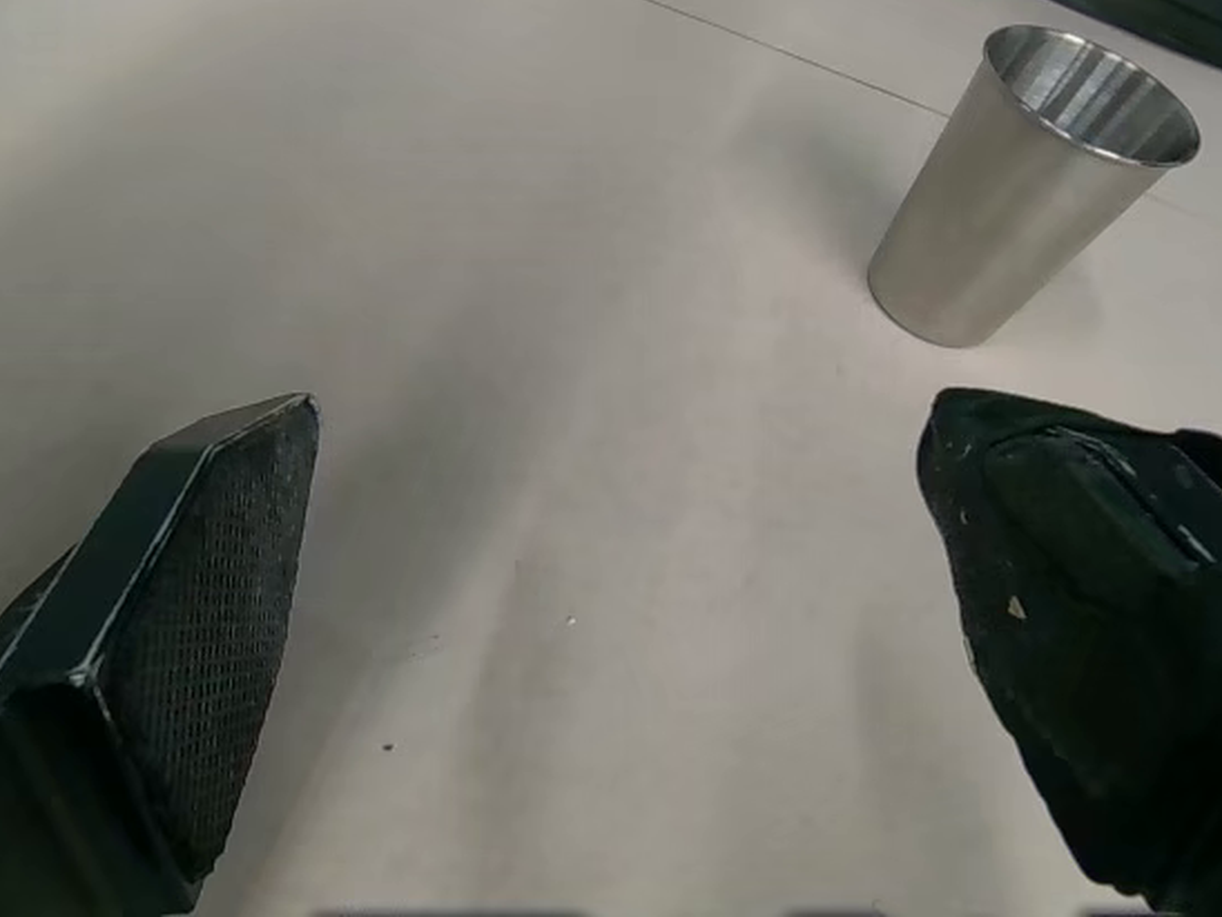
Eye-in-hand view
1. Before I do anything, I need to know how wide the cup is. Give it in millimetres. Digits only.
54
